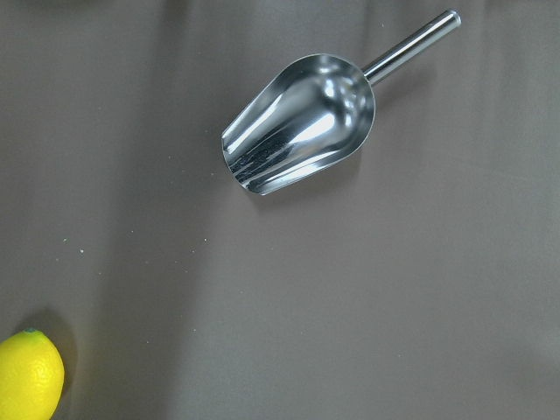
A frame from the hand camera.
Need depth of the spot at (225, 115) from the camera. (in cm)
approx. 39.6 centimeters
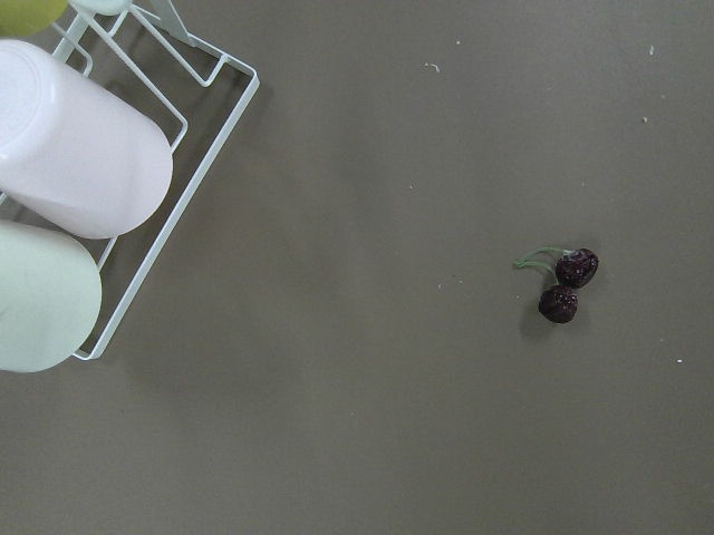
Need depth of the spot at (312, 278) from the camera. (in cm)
approx. 36.3 centimeters
